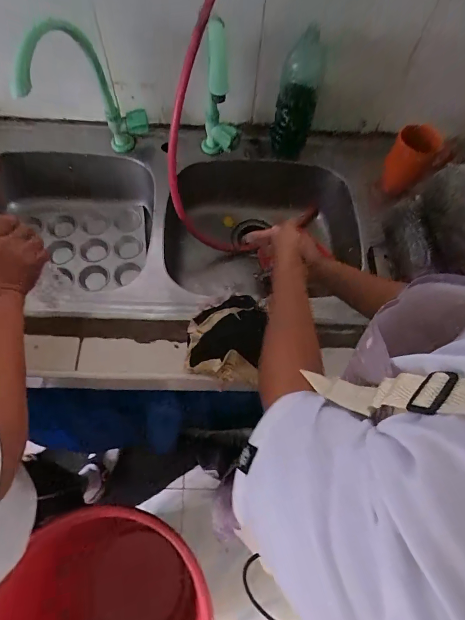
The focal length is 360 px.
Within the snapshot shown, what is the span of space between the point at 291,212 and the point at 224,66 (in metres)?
0.368

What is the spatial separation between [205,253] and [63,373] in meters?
0.431

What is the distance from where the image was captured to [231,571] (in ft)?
3.485

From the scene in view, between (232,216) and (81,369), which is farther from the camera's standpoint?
(232,216)

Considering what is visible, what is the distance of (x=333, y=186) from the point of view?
0.865 metres

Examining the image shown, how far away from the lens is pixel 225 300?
2.158 ft

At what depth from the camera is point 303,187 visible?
86.4 centimetres

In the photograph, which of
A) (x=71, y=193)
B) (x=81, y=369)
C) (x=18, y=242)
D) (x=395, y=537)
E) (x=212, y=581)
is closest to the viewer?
(x=395, y=537)

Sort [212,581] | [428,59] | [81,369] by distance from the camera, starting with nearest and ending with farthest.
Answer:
1. [81,369]
2. [428,59]
3. [212,581]

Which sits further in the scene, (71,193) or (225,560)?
(225,560)

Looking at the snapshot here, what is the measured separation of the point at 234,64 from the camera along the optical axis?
647 mm

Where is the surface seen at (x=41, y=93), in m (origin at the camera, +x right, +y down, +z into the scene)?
(-0.417, -0.473, 0.791)

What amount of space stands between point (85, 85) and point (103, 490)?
1196mm

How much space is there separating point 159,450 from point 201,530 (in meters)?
0.285

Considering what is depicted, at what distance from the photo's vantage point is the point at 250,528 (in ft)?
0.954

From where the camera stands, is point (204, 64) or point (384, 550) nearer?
point (384, 550)

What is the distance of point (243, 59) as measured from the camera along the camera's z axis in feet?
2.158

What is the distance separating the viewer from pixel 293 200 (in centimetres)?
88.9

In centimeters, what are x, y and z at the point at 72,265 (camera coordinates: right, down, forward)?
(-37.0, -10.2, 83.7)

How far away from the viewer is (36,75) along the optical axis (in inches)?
28.53

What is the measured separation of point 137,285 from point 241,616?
1.058 meters

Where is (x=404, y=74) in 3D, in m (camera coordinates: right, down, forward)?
(0.356, -0.489, 0.752)

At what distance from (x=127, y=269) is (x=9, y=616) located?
816 mm
